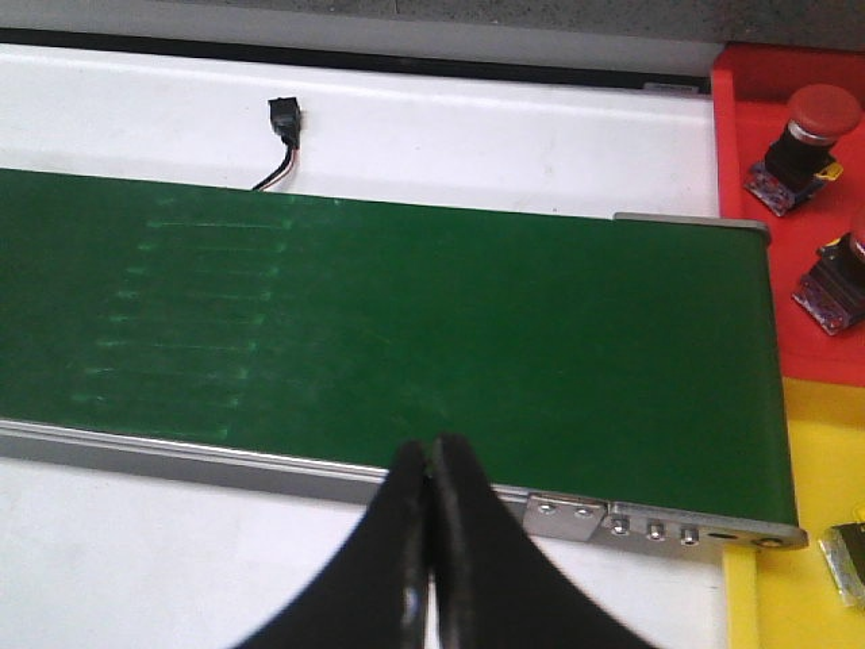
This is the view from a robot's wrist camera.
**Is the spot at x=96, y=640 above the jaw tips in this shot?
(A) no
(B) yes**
(A)

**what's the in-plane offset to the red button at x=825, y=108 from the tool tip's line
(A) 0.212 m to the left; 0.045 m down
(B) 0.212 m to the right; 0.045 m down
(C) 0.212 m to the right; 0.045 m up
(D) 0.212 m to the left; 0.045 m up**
(C)

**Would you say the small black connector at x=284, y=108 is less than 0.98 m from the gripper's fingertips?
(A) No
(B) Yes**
(B)

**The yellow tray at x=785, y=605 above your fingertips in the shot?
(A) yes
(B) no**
(B)

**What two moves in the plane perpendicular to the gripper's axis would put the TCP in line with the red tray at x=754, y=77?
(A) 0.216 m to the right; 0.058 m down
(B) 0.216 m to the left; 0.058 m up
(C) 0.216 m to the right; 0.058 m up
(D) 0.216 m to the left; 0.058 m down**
(C)

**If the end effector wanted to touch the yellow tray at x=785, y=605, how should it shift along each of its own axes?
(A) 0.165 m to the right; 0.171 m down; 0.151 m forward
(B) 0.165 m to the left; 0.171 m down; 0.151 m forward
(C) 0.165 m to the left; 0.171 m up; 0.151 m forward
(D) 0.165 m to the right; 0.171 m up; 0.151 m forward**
(A)

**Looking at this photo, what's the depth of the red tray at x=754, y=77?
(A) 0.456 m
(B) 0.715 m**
(A)

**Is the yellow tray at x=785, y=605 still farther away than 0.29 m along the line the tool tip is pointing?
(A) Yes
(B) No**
(B)

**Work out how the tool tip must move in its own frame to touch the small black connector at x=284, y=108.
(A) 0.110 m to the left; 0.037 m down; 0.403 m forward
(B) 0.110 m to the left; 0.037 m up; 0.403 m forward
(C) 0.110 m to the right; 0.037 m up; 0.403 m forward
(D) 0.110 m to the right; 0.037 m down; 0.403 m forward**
(B)

